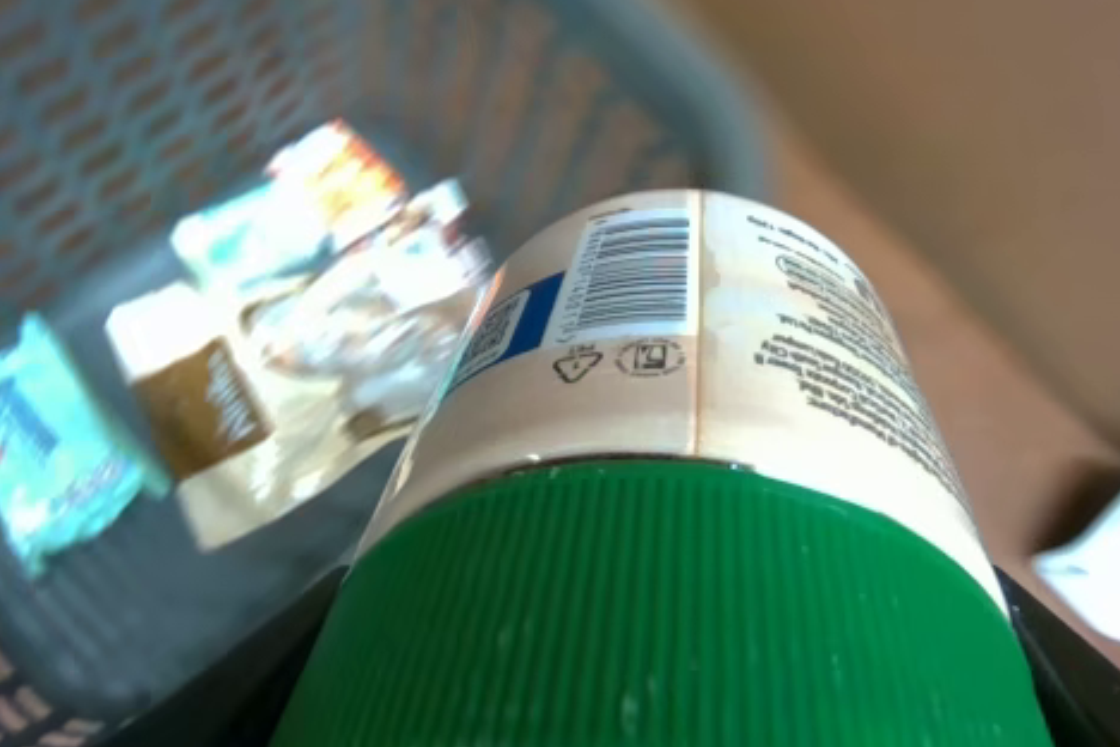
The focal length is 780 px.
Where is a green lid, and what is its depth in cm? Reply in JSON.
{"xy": [618, 611], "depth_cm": 5.2}
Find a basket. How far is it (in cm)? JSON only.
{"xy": [96, 49], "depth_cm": 35.5}
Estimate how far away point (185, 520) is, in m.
0.452
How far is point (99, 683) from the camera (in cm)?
41.8
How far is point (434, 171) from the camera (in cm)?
54.0
